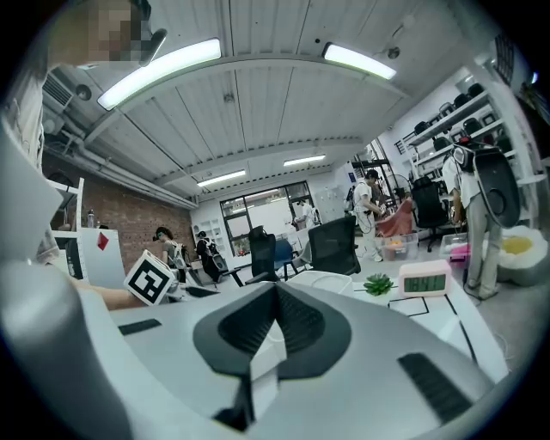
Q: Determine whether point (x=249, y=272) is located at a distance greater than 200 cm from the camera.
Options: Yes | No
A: Yes
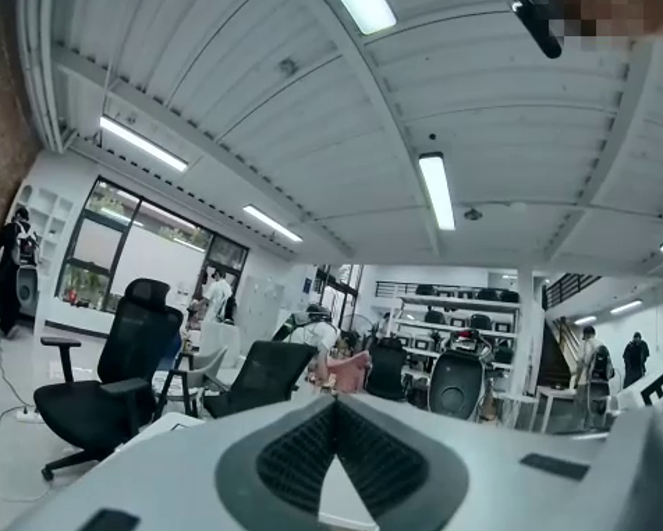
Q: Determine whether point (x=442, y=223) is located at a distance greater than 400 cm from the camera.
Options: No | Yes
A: No
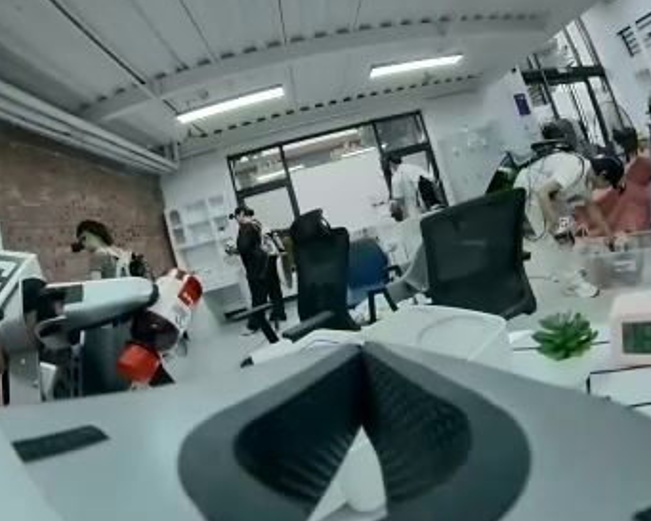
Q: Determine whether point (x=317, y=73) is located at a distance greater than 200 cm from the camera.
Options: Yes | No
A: Yes
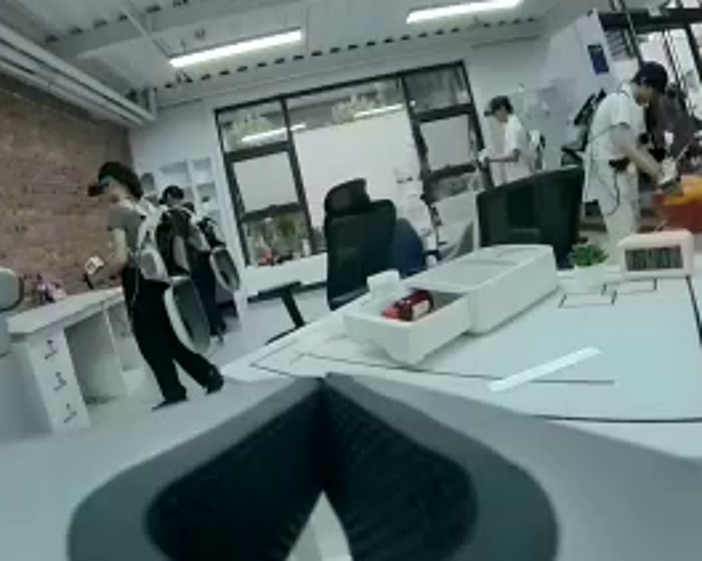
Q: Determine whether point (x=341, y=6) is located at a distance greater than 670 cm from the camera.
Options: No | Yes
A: No
